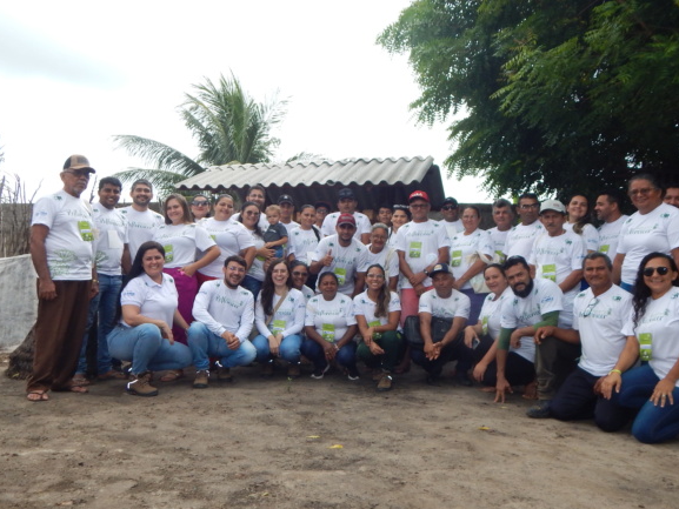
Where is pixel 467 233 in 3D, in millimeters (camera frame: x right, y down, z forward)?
(1308, -216, 6728)

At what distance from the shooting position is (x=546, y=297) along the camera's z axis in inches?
214

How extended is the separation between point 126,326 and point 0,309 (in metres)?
4.35

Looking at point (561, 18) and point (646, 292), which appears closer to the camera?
point (646, 292)

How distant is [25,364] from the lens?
6176 mm

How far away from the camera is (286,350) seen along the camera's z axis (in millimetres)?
6211

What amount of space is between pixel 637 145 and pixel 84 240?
627cm

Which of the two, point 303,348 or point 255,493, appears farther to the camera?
point 303,348

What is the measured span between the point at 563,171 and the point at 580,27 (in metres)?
2.13

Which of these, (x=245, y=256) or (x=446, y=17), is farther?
(x=446, y=17)

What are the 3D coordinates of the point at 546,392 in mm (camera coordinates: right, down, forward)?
(1654, 1099, 5264)

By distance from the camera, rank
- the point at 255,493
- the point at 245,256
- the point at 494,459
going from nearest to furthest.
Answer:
1. the point at 255,493
2. the point at 494,459
3. the point at 245,256

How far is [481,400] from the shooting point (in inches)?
219

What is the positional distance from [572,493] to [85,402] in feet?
11.8

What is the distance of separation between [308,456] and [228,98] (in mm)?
16477

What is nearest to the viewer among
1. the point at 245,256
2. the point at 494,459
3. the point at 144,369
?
the point at 494,459

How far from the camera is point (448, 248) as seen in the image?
6.74 m

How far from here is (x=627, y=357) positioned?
455cm

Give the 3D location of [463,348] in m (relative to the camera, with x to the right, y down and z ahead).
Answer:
(1.18, 0.90, 6.28)

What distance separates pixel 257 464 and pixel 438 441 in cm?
121

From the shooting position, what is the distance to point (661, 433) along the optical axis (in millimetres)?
4249

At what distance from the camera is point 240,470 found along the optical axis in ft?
11.7

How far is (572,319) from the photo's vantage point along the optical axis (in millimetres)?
5559
